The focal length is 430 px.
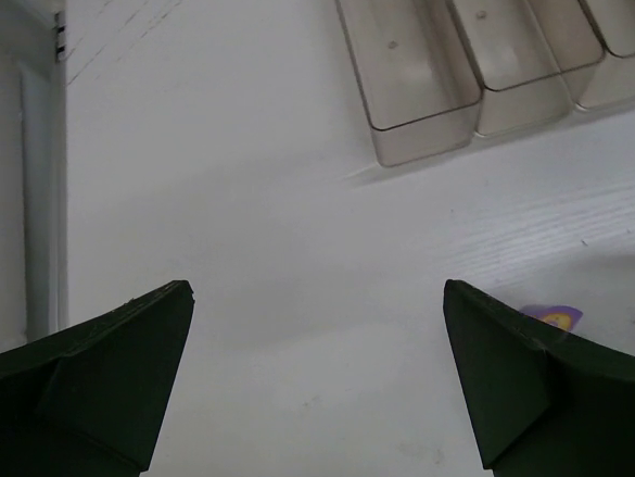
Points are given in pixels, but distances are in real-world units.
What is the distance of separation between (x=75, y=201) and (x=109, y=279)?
0.091 m

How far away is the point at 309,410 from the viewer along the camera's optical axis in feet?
0.992

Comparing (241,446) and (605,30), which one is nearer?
(241,446)

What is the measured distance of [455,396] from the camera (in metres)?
0.283

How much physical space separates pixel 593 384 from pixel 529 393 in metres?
0.023

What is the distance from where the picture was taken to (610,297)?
0.277 meters

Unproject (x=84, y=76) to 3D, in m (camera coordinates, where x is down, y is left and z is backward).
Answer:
(-0.168, 0.242, -0.446)

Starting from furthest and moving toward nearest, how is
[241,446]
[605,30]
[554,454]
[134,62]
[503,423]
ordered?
[134,62] → [605,30] → [241,446] → [503,423] → [554,454]

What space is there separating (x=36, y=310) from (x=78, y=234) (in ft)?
0.339

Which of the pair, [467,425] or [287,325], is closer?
[467,425]

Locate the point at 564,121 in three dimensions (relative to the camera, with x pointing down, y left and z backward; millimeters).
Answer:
(-90, -189, -317)

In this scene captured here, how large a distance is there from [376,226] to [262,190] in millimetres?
102

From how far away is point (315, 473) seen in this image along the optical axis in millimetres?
290

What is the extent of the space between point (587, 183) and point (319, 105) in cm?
22.0

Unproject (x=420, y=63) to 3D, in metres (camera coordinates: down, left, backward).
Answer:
(-0.149, -0.088, -0.359)

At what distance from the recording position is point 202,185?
37.5cm

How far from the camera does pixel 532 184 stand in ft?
1.016

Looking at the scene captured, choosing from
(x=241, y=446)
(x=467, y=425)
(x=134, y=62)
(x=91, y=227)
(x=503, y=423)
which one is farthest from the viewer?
(x=134, y=62)

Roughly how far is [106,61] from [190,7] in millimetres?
103

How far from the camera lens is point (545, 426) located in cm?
7.9

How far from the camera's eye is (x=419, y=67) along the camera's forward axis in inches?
14.10

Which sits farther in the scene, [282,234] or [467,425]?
[282,234]

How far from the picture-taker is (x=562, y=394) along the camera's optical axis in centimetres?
7.2
